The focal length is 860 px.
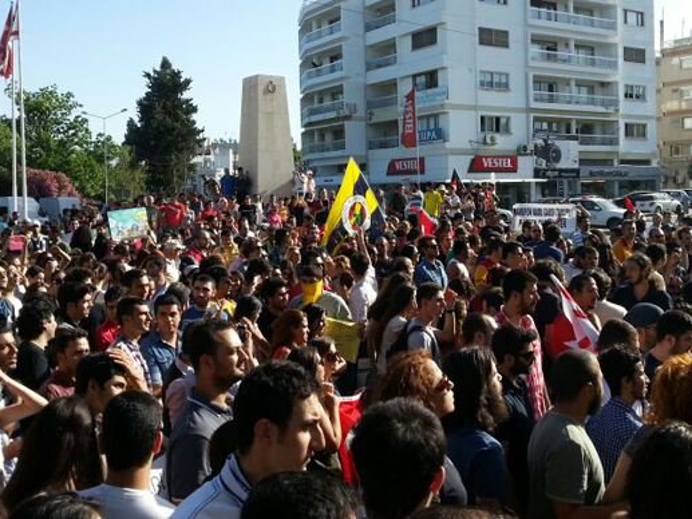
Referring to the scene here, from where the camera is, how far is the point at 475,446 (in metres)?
3.89

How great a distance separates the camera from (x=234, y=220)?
19.3 metres

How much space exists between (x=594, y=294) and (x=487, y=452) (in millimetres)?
3877

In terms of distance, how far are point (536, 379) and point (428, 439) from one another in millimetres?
2498

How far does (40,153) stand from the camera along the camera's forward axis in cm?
5712

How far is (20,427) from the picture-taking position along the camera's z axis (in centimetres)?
494

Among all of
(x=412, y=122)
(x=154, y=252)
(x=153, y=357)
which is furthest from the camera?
(x=412, y=122)

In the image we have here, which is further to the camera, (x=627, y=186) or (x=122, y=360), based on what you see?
(x=627, y=186)

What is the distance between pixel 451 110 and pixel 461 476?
51734mm

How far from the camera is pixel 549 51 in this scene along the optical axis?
5820 cm

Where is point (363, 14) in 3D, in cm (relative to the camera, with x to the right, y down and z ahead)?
(126, -1768, 6174)

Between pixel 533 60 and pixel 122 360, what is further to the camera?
pixel 533 60

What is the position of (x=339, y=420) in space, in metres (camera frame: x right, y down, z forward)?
(-0.03, 0.81, 4.29)

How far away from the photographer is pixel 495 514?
7.45ft

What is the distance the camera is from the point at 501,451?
3.88m

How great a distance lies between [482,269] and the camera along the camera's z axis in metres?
10.7

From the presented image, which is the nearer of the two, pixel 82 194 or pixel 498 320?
pixel 498 320

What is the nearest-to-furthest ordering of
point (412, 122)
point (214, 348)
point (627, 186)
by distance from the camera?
point (214, 348), point (412, 122), point (627, 186)

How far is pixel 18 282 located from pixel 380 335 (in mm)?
4957

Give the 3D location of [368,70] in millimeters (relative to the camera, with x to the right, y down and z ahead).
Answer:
(1637, -13600, 61577)

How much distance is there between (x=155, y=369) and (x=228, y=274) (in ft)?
7.22

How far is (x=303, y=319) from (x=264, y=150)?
72.6 ft

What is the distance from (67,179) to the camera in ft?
167
